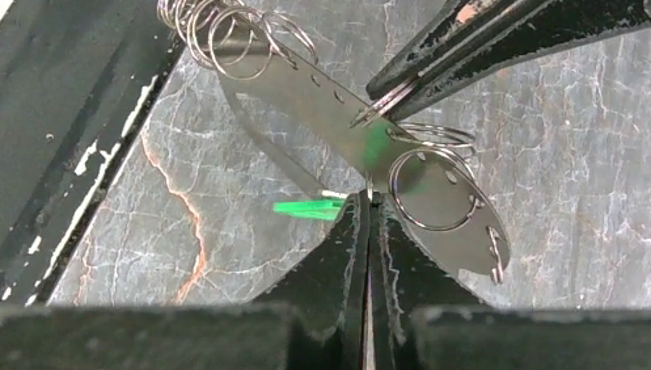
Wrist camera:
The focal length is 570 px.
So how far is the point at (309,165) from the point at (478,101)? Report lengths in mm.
Straight-line distance, the point at (309,165) to the point at (478,101): 114 millimetres.
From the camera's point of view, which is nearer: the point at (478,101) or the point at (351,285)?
In the comparison between the point at (478,101) and the point at (351,285), the closer to the camera is the point at (351,285).
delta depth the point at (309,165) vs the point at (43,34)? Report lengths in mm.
The additional distance from the camera to the point at (309,165), beyond the point at (43,34), is 52 millimetres.
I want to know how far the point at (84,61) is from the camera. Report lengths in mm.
The distance between the camera and the point at (84,61) comes out to 236 millimetres.
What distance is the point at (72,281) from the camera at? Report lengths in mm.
The point at (72,281) is at a depth of 239 millimetres.
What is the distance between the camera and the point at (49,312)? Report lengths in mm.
From the lens, the point at (49,312) is about 36 millimetres away.
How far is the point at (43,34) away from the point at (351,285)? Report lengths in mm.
The segment joining the point at (43,34) and the point at (351,285) has a length of 195 millimetres.
